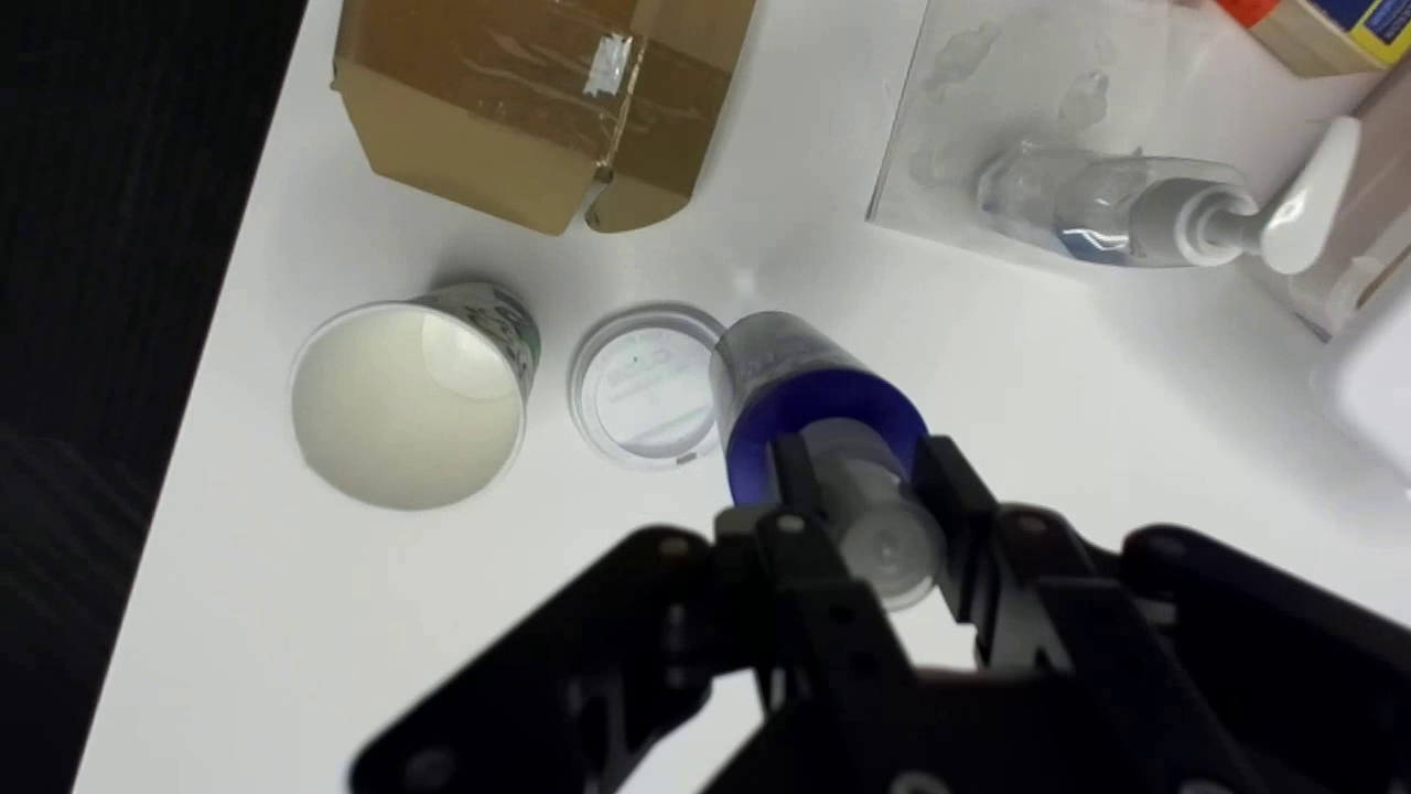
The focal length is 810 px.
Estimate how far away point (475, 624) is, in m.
0.466
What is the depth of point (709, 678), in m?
0.124
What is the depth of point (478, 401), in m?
0.407
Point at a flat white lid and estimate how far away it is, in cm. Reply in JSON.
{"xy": [652, 386], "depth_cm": 40.5}
